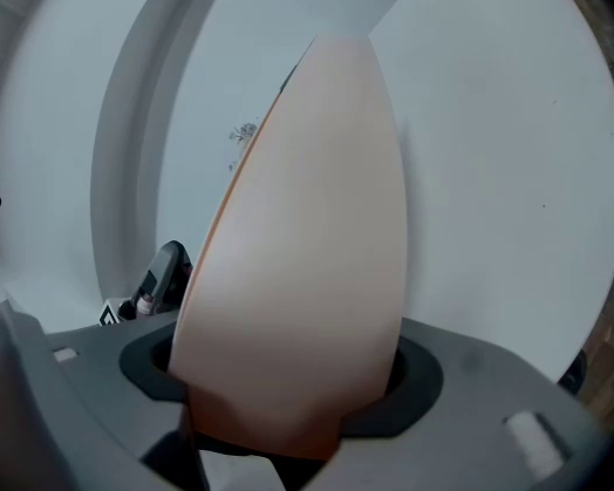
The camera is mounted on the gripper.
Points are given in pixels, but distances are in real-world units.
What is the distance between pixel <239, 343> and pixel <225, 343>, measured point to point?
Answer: Around 0.6 cm, point to point.
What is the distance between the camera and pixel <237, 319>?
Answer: The depth is 6.6 cm.
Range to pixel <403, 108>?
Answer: Approximately 27.5 cm.
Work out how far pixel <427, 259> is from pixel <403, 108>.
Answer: ~29.7 cm
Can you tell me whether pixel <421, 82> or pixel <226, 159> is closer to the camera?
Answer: I'd say pixel <421, 82>.
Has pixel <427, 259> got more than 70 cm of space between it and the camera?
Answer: no
